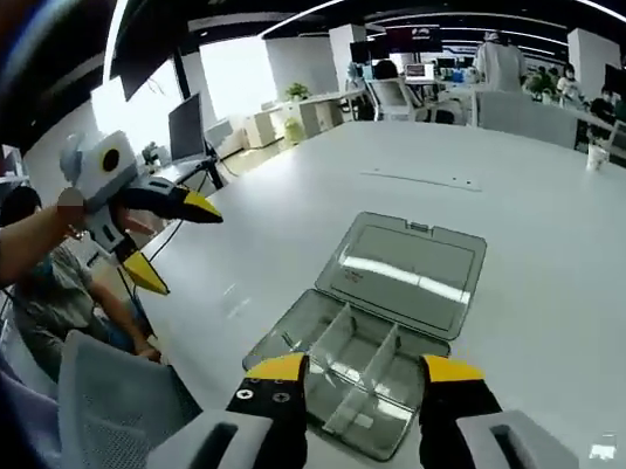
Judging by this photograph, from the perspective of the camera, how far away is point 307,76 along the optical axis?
500.9cm

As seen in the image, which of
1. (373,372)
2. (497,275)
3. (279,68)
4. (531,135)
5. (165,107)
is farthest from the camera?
(279,68)

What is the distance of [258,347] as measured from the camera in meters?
0.228

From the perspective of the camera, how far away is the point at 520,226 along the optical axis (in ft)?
1.023

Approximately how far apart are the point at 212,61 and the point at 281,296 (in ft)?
16.561

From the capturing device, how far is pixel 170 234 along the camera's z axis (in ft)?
2.099

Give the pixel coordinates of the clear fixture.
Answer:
(348, 384)

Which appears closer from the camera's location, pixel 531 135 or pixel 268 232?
pixel 268 232

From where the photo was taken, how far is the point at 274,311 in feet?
1.049

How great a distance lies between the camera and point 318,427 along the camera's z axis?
0.182 metres

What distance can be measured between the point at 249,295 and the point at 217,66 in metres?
5.011

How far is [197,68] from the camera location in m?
3.414

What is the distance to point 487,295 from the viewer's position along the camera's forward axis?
0.240 meters

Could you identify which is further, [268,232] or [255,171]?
[255,171]

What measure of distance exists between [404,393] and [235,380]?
0.623 feet

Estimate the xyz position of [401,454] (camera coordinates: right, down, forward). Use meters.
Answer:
(0.066, 0.189, 0.138)

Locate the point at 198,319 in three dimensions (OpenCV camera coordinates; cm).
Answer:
(-18.5, 12.9, 34.3)

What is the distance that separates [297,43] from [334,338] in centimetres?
631.6
